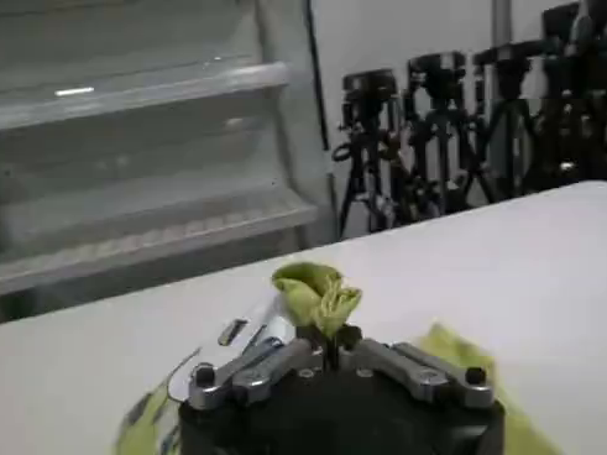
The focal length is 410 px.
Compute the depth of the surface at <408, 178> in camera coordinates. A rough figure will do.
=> About 52 inches
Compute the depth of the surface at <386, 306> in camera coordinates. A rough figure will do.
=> About 18 inches
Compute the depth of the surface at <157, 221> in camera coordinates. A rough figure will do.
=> About 47 inches
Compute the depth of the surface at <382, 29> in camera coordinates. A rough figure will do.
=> About 63 inches
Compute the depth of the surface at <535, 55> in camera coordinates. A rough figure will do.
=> About 50 inches
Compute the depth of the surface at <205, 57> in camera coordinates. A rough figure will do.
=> About 51 inches
